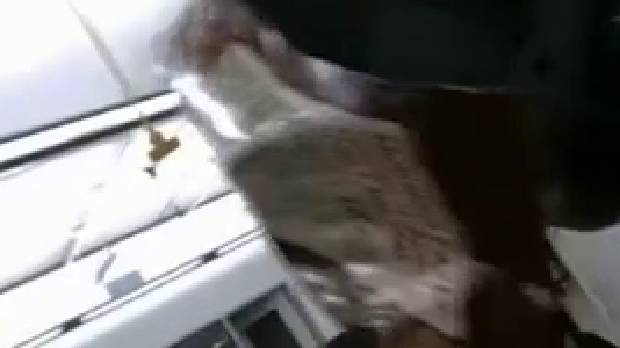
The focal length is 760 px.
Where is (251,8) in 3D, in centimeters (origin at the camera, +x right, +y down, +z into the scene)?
(-1.1, -3.4, 16.2)

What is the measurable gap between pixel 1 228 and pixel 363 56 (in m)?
4.202

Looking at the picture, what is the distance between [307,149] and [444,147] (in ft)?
0.079

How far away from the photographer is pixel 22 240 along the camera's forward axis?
13.745 feet

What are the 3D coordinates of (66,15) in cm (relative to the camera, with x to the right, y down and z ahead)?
(-96.8, -63.5, 324.8)

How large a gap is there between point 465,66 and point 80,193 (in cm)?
427.3

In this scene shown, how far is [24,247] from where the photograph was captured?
4239mm

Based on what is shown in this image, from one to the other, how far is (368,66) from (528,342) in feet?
0.245

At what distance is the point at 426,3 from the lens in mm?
161

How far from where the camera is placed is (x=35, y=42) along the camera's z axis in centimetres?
326.5

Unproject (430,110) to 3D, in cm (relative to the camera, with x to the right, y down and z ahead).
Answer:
(1.6, -0.8, 10.0)

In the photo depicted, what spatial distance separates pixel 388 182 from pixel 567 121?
4.9 cm

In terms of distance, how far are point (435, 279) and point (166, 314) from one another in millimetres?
4477

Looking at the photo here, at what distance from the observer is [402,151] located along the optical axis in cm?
10.3

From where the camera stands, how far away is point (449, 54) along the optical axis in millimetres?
158

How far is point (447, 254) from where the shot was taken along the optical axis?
10.4cm

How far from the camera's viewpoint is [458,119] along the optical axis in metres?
0.099

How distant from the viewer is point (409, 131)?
0.101 m
